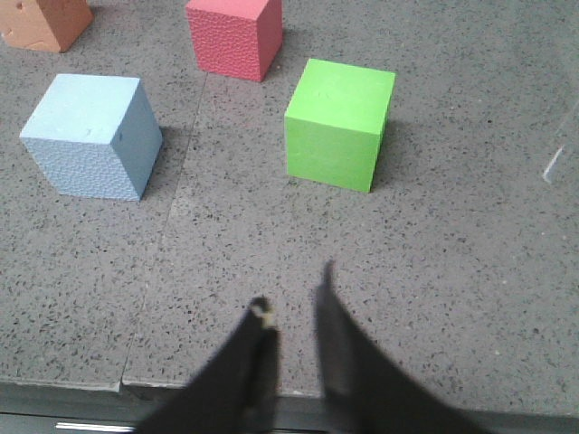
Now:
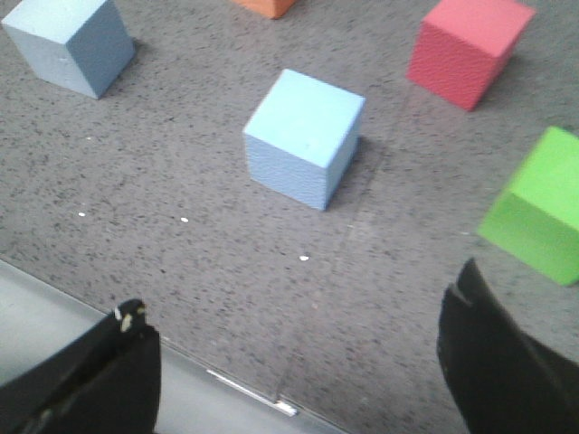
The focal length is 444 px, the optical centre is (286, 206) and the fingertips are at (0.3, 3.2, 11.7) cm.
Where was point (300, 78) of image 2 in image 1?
[74, 77]
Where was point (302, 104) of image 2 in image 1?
[79, 97]
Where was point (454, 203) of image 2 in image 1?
[263, 157]
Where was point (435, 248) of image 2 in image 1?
[253, 198]
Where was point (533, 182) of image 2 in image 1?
[301, 103]
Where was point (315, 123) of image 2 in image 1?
[94, 109]
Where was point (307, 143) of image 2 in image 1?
[88, 128]
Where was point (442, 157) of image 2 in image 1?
[245, 124]
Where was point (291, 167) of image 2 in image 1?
[83, 159]
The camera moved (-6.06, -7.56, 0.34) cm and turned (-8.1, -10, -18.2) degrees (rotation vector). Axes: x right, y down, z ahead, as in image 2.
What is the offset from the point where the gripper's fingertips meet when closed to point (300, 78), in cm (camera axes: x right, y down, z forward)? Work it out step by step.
Same point in image 1: (74, 77)
Lens distortion: small
Corrected for the turn = (74, 77) rotated by (8.1, 10, 18.2) degrees = (211, -33)
Parallax in y = -33 - 78 = -111 px
Pixels from centre = -33 - 206 = -239 px
Depth = (focal length * move down - pixels from centre * move ahead) / parallax = (444 * (-7.56) - (-239) * 0.34) / (-111) = (-3356.64 - (-81.26)) / (-111) = -3275.38 / (-111) = 29.5 cm
Right of the camera = (x - centre x) * depth / focal length = (300 - 286) * 29.5 / 444 = 0.9 cm
Down from the camera = (y - centre y) * depth / focal length = (78 - 206) * 29.5 / 444 = -8.5 cm
Offset = (right, down, depth) - fingertips = (0.9, -8.5, 29.5) - (0.3, 3.2, 11.7) = (0.6, -11.7, 17.8) cm
Between the fingers? no
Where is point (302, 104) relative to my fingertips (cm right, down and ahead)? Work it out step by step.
Same point in image 1: (79, 97)
Lens distortion: small
Corrected for the turn = (79, 97) rotated by (8.1, 10, 18.2) degrees = (211, -11)
Parallax in y = -11 - 104 = -115 px
Pixels from centre = -11 - 206 = -217 px
Depth = (focal length * move down - pixels from centre * move ahead) / parallax = (444 * (-7.56) - (-217) * 0.34) / (-115) = (-3356.64 - (-73.78)) / (-115) = -3282.86 / (-115) = 28.5 cm
Right of the camera = (x - centre x) * depth / focal length = (302 - 286) * 28.5 / 444 = 1.0 cm
Down from the camera = (y - centre y) * depth / focal length = (104 - 206) * 28.5 / 444 = -6.5 cm
Offset = (right, down, depth) - fingertips = (1.0, -6.5, 28.5) - (0.3, 3.2, 11.7) = (0.7, -9.7, 16.8) cm
Between the fingers? no
